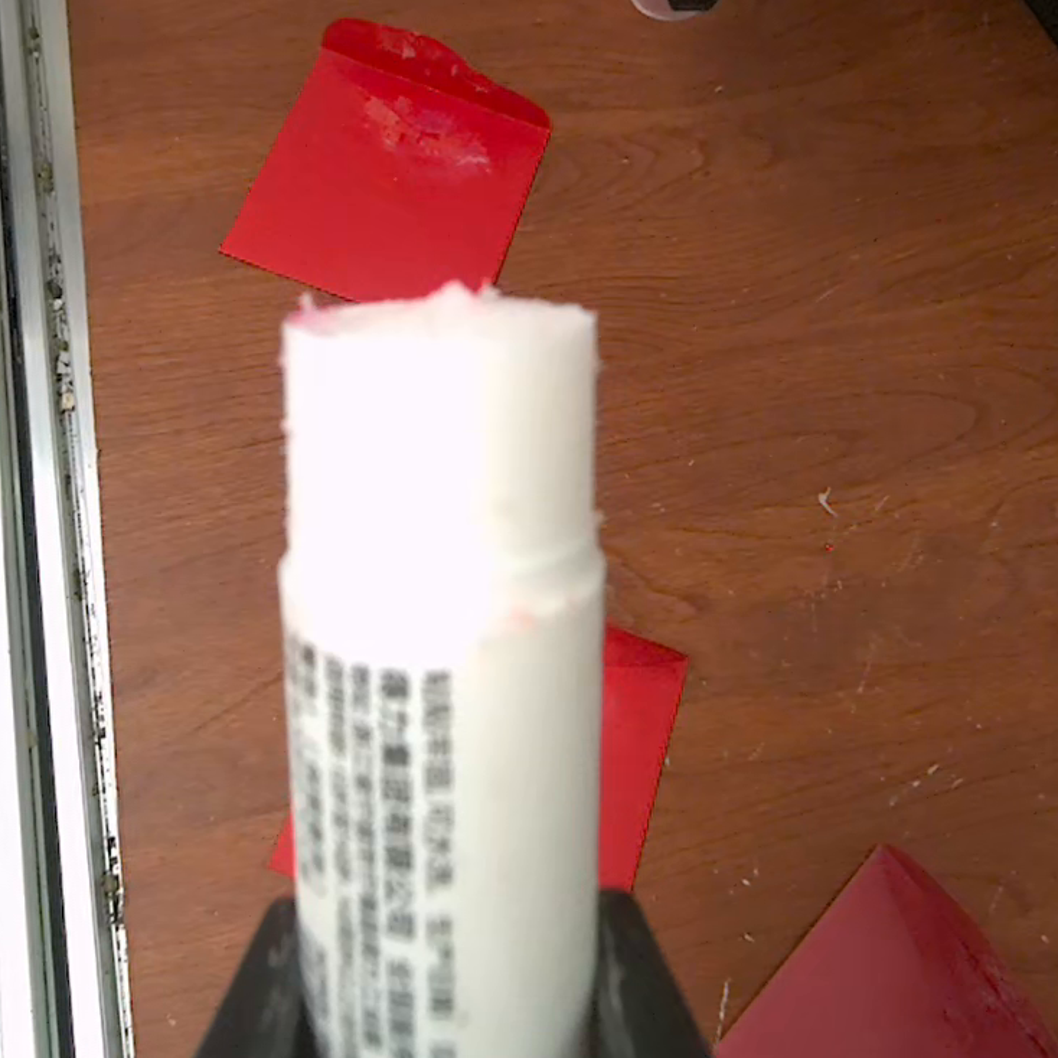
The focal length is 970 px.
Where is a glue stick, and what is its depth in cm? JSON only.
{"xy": [446, 568], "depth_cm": 5.9}
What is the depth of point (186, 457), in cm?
35.2
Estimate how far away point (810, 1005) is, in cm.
29.8
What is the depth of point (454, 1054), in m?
0.06
